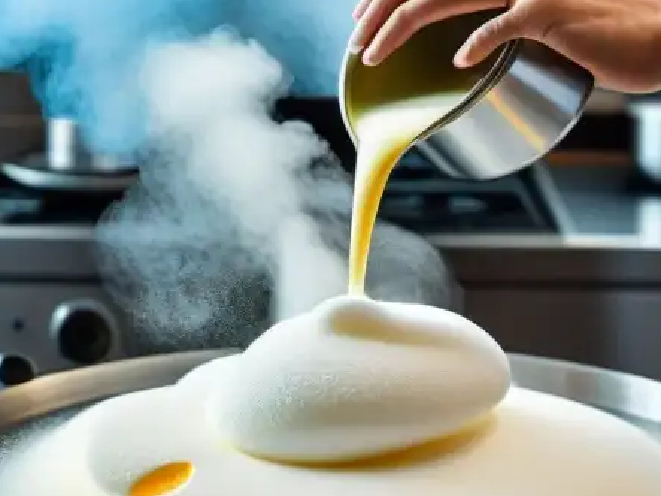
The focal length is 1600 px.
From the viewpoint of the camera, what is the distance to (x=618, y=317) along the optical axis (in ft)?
8.67

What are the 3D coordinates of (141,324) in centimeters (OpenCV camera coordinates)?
(-32, 13, 270)

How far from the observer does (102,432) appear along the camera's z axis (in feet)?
4.17

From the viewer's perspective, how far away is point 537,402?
4.55 feet

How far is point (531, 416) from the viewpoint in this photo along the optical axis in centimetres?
134

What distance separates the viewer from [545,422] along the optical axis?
1323 millimetres

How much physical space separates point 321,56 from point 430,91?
1.91 meters

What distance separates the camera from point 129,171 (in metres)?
2.96

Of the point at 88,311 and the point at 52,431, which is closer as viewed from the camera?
the point at 52,431

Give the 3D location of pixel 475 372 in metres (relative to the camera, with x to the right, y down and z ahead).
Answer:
(0.12, 0.10, 1.28)

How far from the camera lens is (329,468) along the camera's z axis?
1233 millimetres

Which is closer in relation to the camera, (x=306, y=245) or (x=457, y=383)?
(x=457, y=383)

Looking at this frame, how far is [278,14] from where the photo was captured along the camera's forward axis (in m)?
3.38

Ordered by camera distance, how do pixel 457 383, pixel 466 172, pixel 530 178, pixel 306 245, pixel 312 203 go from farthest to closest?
pixel 530 178 > pixel 312 203 > pixel 306 245 > pixel 466 172 > pixel 457 383

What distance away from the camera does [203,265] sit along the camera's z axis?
2621mm

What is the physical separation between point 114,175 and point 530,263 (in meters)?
0.80

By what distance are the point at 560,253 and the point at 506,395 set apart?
129 cm

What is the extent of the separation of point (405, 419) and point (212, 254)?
1415 mm

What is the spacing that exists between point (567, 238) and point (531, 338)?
177mm

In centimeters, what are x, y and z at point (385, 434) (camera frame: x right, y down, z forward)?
(4, 14, 123)

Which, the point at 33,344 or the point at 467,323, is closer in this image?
the point at 467,323

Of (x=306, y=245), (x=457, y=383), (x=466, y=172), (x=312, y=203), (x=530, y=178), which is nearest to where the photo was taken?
(x=457, y=383)

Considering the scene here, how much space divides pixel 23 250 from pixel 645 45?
1.60 m
